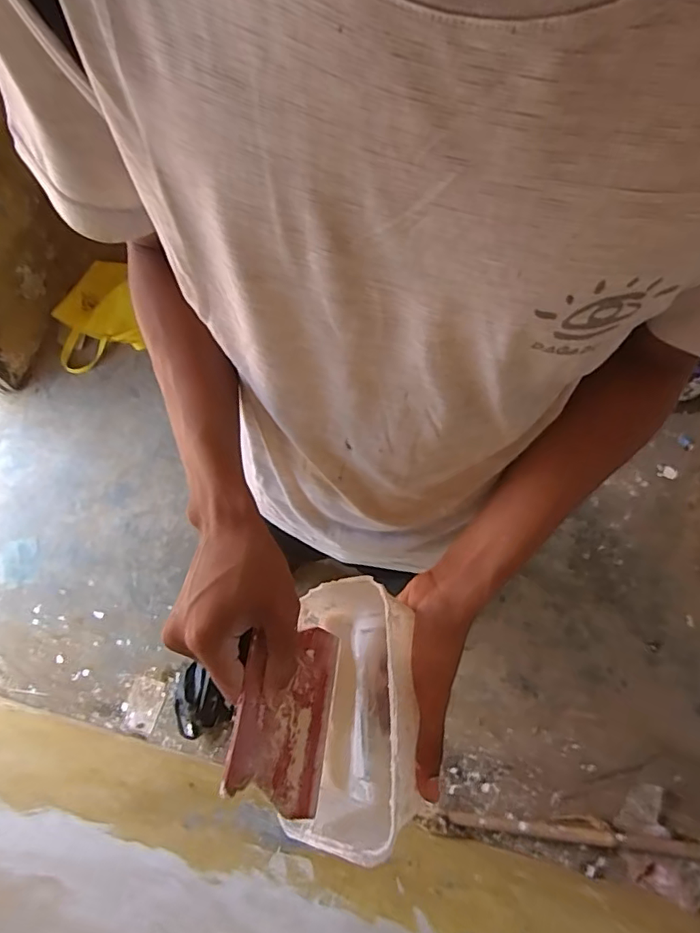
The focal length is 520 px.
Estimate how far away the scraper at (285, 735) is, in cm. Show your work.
Endpoints: (318, 627), (279, 815)
True span ≈ 13.0 cm
Span in the image = √((318 − 279)² + (815 − 627)²) = 192 px
Depth = focal length × true span ÷ span in the image = 520 × 13.0 ÷ 192 = 35.2 cm
